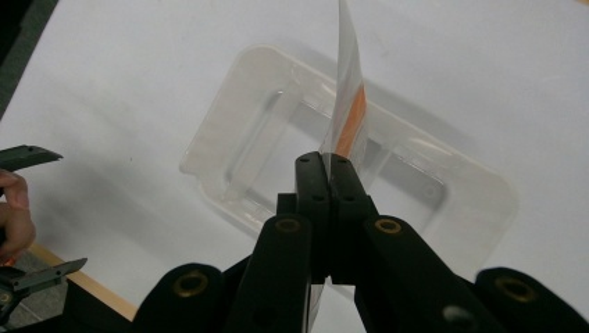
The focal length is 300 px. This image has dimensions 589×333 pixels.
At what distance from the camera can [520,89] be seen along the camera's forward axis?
0.976 ft

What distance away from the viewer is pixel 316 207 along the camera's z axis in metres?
0.082

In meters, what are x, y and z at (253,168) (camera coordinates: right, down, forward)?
(-0.044, 0.003, 0.332)

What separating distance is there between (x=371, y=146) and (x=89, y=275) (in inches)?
14.16

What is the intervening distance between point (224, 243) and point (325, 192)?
27.2cm

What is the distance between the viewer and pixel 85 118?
35.9 cm

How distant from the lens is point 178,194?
13.49 inches

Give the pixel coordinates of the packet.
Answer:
(346, 118)

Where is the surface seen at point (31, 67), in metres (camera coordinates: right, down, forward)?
(-0.323, -0.122, 0.369)

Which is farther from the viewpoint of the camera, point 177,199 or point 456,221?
point 177,199

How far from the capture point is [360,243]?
7.5 centimetres

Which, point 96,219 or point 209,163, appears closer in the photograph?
point 209,163

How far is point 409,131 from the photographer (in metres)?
0.233

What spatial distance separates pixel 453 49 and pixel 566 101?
0.118 metres

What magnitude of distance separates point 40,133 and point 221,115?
267mm

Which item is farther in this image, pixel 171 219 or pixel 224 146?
pixel 171 219

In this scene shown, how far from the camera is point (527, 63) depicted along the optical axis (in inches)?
11.69

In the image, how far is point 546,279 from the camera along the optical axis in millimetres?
292
